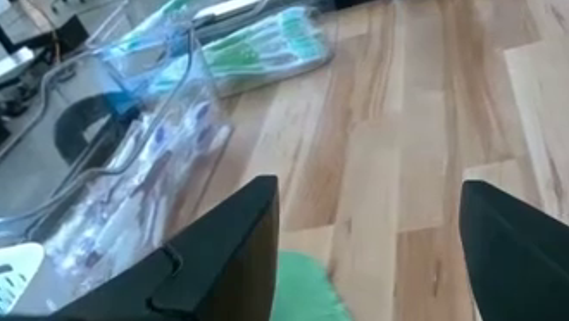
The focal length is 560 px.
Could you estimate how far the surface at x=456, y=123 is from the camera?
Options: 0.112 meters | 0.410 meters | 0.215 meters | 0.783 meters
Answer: 0.410 meters
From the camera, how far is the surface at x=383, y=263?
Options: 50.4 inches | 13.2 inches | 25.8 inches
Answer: 13.2 inches
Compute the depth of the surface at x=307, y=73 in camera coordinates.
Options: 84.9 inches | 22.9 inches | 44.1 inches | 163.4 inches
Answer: 22.9 inches
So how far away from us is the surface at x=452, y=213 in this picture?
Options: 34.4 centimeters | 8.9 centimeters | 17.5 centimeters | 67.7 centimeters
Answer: 34.4 centimeters
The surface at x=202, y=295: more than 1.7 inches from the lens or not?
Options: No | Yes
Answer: Yes
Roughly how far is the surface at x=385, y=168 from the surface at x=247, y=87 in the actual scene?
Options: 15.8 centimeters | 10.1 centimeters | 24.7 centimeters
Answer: 24.7 centimeters
